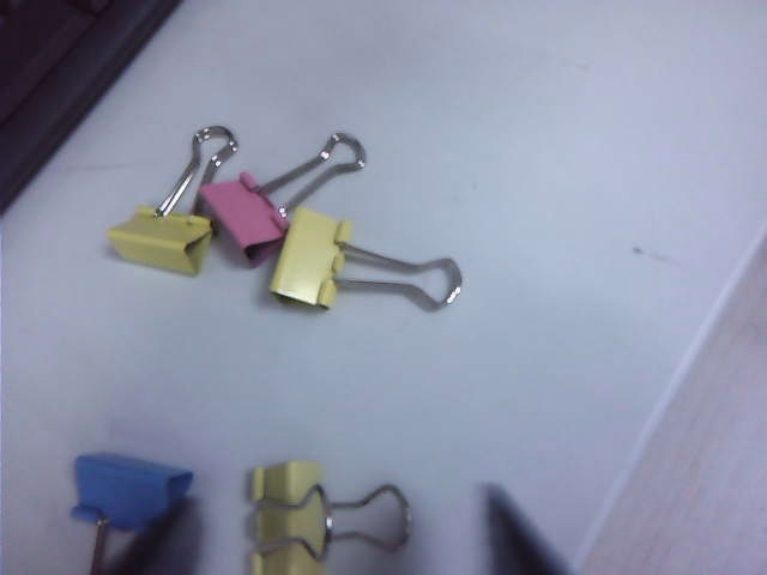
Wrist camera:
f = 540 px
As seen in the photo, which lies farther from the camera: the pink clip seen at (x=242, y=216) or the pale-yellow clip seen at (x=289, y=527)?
pink clip
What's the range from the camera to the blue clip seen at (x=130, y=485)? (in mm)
130
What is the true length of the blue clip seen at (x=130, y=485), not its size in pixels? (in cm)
2.4
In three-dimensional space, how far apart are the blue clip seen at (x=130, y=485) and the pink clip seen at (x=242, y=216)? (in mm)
73
